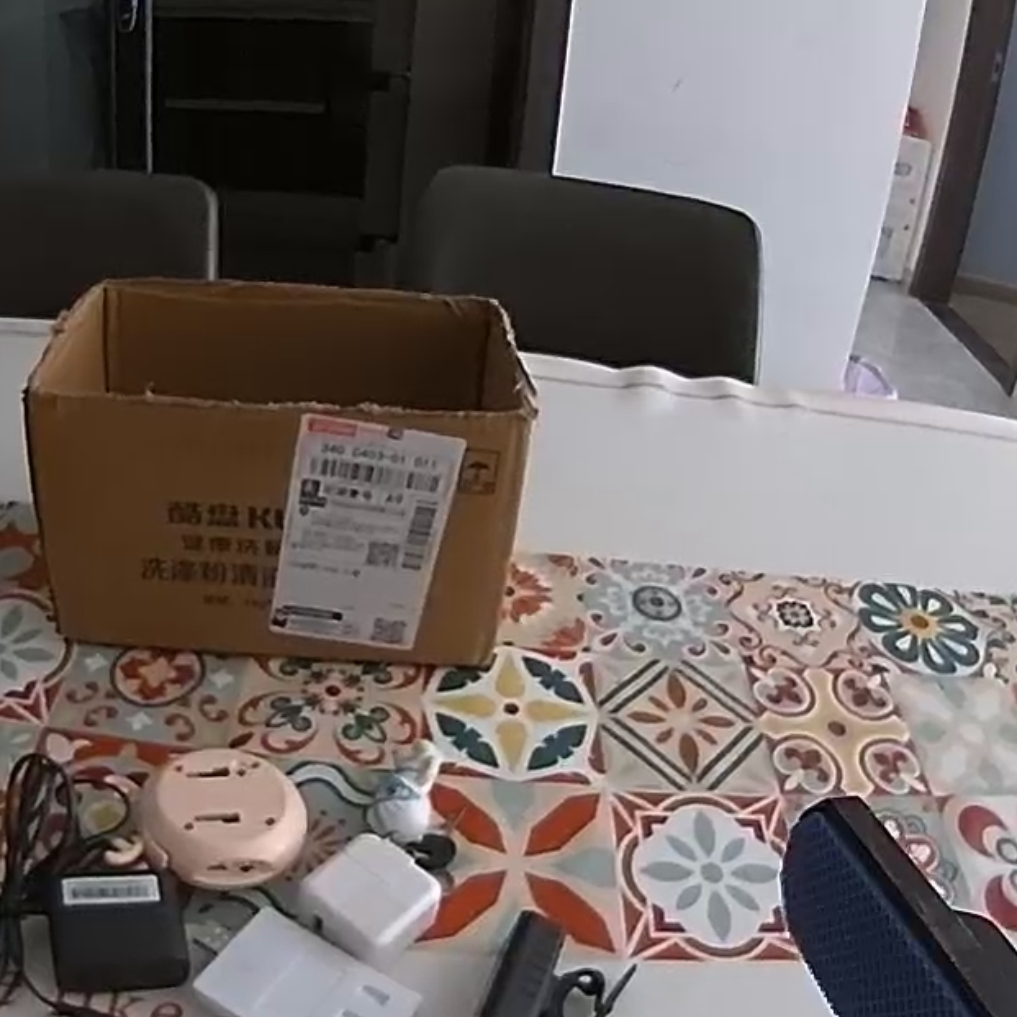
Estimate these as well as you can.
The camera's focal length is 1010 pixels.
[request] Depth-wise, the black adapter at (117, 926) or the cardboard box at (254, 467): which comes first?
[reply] The black adapter
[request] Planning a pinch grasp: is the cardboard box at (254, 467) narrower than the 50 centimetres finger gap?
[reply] Yep
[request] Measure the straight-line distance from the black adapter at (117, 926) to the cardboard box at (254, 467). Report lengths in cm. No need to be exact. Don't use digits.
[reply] Twenty-one centimetres
